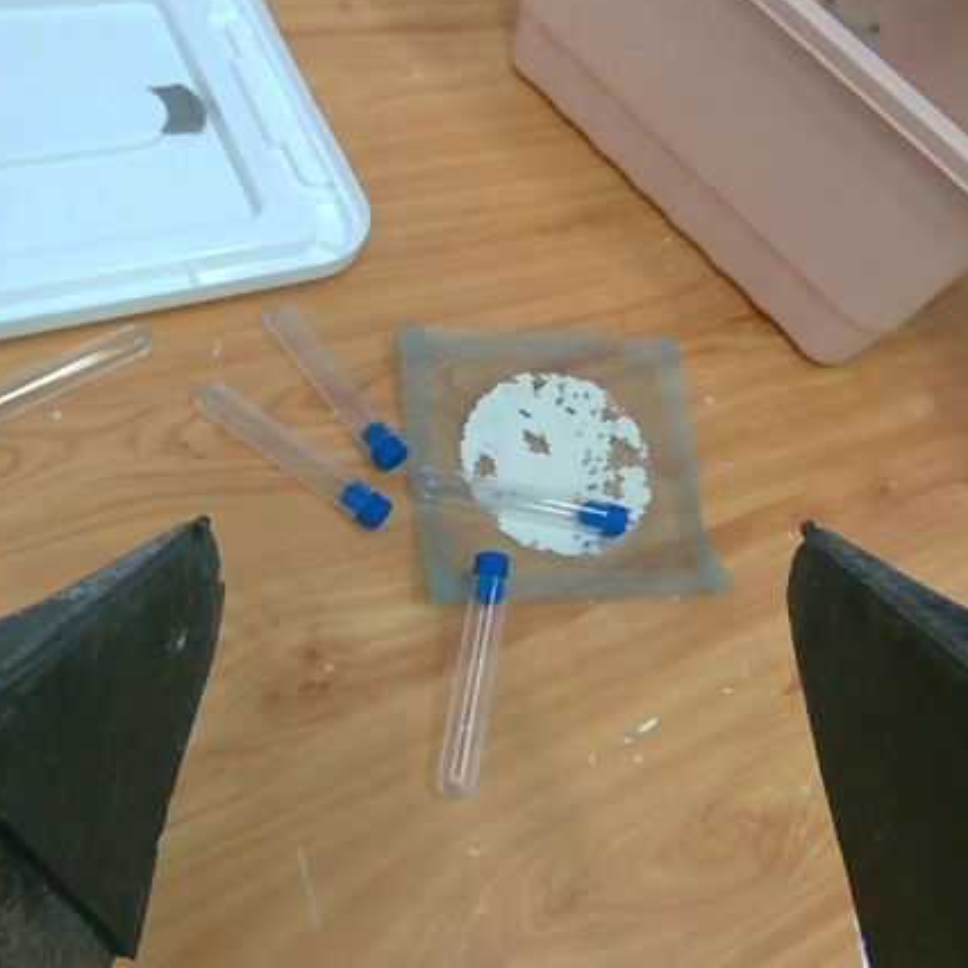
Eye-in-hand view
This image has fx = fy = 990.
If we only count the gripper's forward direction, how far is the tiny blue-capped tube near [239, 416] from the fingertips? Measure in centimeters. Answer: 15.7 centimeters
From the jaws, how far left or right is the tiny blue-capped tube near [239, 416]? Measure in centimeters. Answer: left 10.3 centimeters
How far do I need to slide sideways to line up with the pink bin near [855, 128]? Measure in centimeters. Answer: right 13.6 centimeters
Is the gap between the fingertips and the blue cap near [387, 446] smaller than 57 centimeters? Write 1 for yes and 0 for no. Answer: 1
